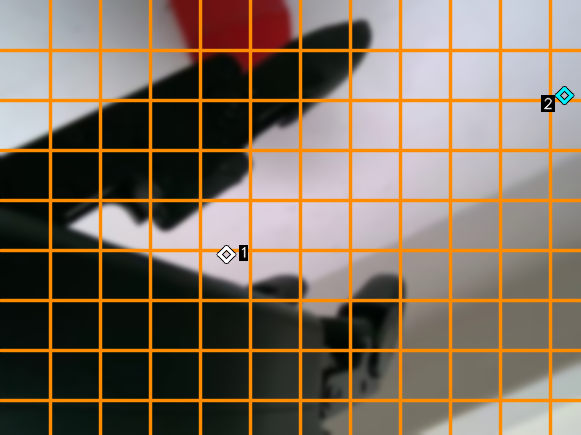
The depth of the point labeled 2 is 396 millimetres.
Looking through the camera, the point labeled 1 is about 426 millimetres away.
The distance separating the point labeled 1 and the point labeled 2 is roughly 369 millimetres.
